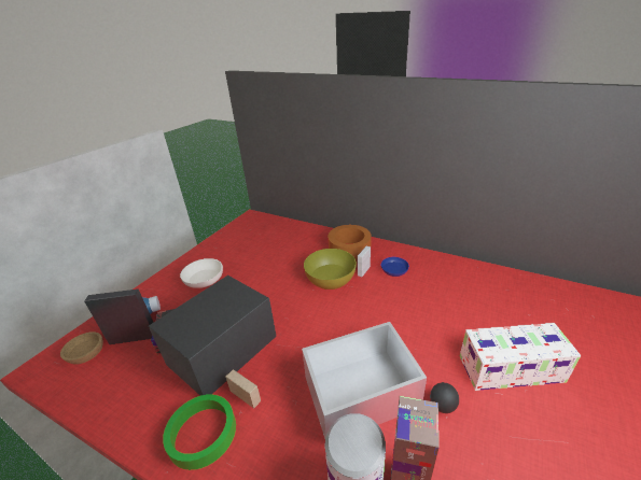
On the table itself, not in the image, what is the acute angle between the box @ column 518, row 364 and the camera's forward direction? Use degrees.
89°

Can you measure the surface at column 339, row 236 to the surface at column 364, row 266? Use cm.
13.8 cm

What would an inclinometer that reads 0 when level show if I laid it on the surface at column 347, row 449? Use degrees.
0°

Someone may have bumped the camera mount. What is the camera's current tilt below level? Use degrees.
33°

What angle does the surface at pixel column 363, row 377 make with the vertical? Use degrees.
90°

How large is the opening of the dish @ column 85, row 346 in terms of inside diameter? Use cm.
5.6 cm

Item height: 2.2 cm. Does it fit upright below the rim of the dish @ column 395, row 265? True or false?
false

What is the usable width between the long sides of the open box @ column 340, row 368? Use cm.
10.4 cm

